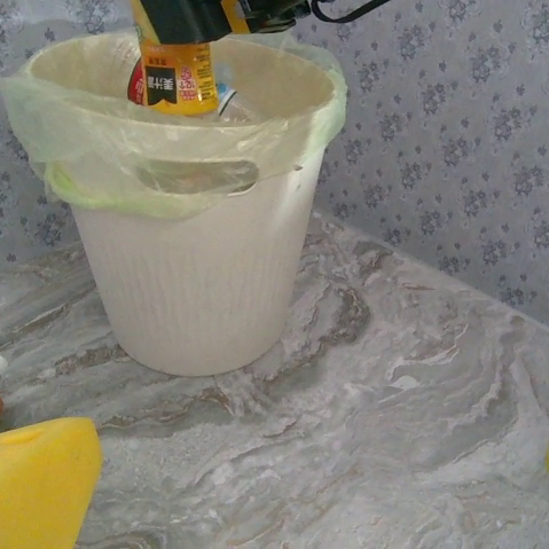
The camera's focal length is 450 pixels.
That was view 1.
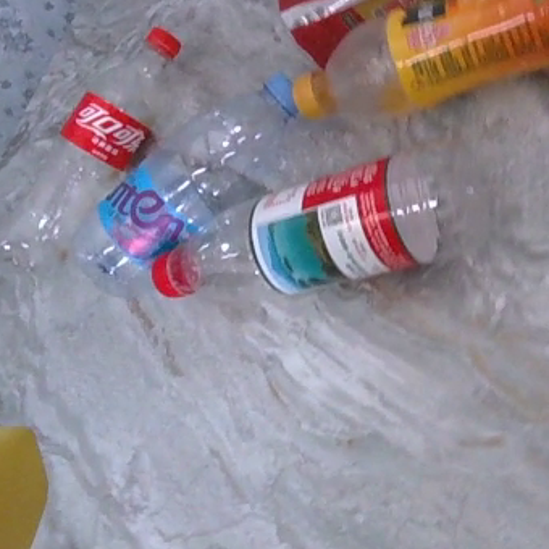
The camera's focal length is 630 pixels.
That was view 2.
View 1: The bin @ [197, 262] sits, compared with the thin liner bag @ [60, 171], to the right in the photo.
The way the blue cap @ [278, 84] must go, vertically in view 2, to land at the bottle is down.
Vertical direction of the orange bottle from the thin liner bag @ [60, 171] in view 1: up
